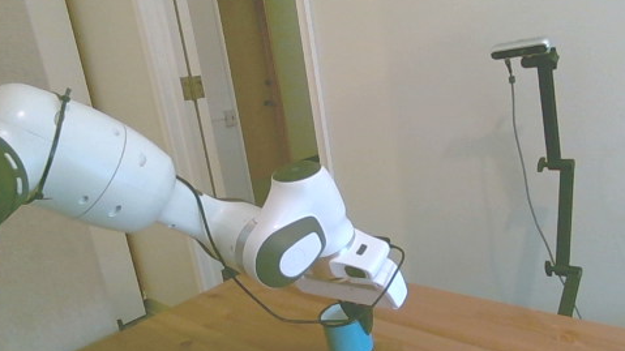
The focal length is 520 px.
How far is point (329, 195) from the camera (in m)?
0.711
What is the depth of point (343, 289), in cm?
81.8
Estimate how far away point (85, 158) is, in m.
0.468
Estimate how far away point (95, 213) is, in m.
0.502
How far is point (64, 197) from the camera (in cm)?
47.3
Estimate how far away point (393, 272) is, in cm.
76.7
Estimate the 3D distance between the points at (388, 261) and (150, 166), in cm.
38.0
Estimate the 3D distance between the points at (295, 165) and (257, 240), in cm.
12.4
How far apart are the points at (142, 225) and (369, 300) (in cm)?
38.1
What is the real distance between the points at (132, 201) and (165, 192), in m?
0.037
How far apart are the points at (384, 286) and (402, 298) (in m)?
0.047
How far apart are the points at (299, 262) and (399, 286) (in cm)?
17.5
